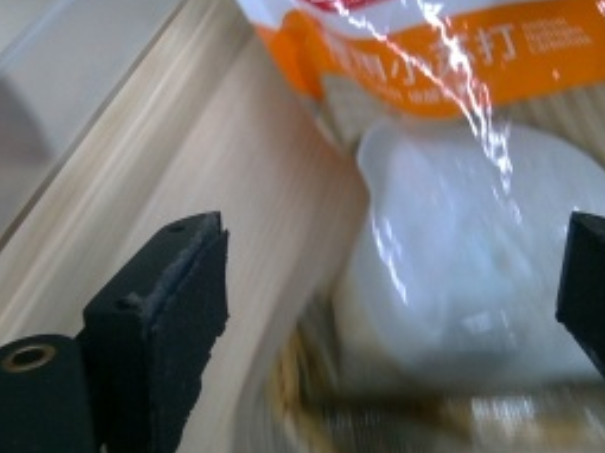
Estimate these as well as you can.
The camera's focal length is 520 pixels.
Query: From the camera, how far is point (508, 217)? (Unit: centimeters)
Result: 13.5 centimeters
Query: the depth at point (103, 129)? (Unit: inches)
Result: 7.0 inches
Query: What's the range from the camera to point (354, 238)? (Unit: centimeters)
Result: 16.2 centimeters
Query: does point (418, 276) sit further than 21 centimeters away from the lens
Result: No
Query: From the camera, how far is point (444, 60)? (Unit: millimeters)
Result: 161 millimeters
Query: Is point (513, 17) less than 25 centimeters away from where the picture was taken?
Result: Yes
